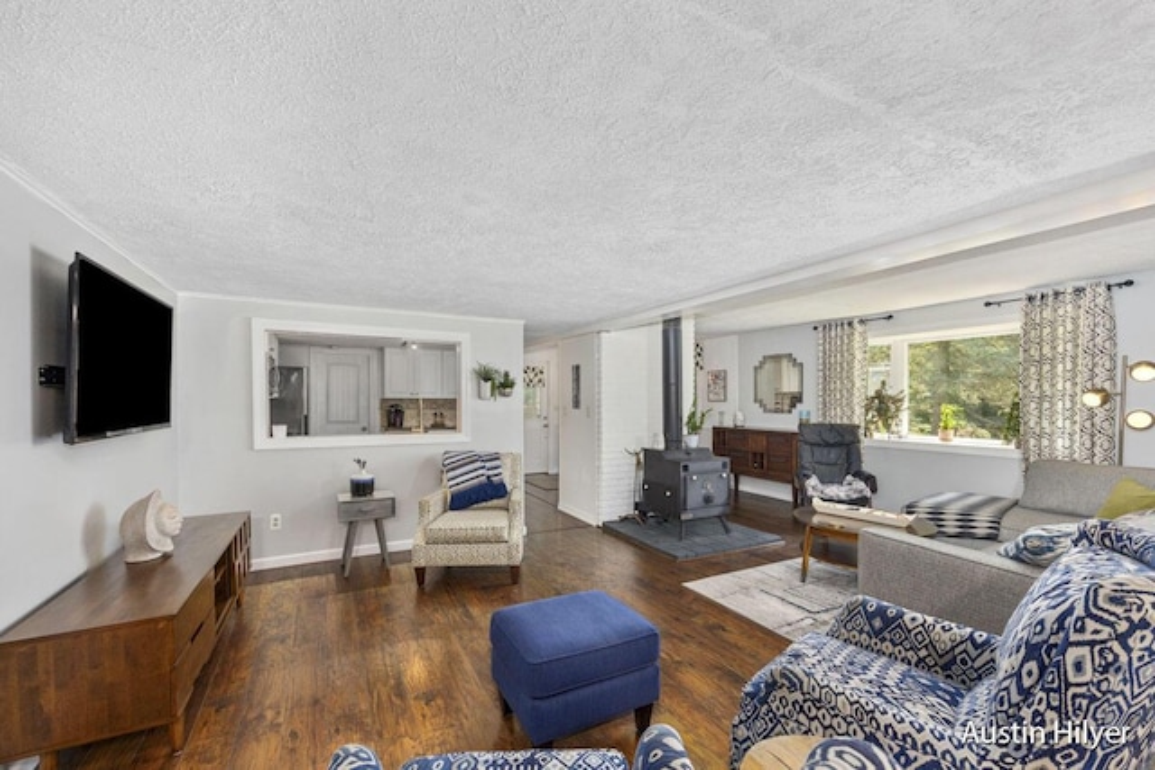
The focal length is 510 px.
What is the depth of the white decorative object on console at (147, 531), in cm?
238.1
